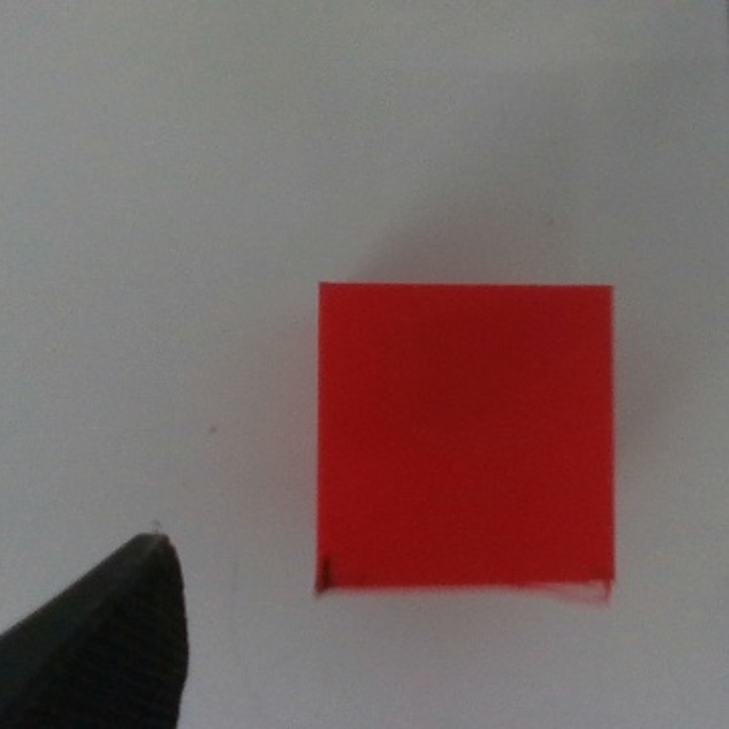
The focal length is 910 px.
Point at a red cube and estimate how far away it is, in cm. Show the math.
Pixel: (468, 434)
Endpoints: (464, 588), (468, 284)
Size in pixels = √((468 − 464)² + (588 − 284)²) = 304 px
Real size ≈ 5.1 cm
Distance = focal length × real size ÷ size in pixels = 910 × 5.1 ÷ 304 = 15.3 cm
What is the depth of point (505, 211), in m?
0.20
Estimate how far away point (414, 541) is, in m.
0.15
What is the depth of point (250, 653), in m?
0.20
